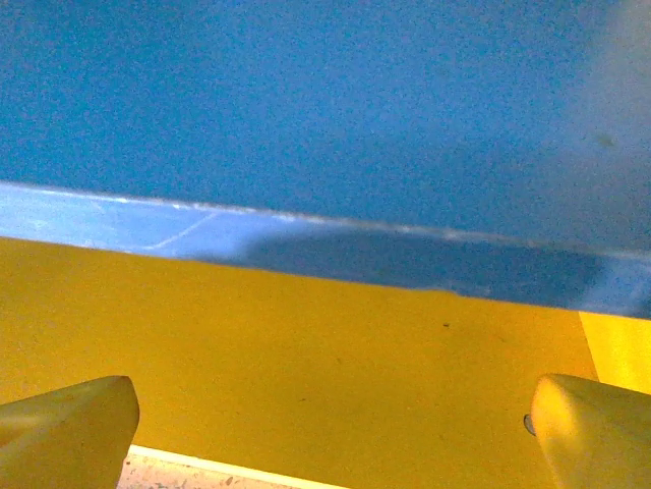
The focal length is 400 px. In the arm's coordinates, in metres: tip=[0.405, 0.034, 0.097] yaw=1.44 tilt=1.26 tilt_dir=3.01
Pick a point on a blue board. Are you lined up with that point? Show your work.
Blue board: at (305, 102)
Going straight down, the gripper lands at: (332, 396)
Error right in the image ≈ -0.005 m
Error up in the image ≈ 0.028 m
Image right, in the arm's axes = (cos(yaw), sin(yaw)) = (cos(1.44), sin(1.44)) = (0.130, 0.991)
Image up, in the arm's axes = (-sin(yaw), cos(yaw)) = (-0.991, 0.130)
Move = error right × image right + error up × image up = -0.005 × (0.130, 0.991) + 0.028 × (-0.991, 0.130) = (-0.028, -0.001) m
New position = tip + move = (0.405, 0.034) + (-0.028, -0.001) = (0.377, 0.033) m
Length of the move = √((-0.028)² + (-0.001)²) = 0.028 m
Lined up (within 0.02 m)? 0.028 ≥ 0.02, so no
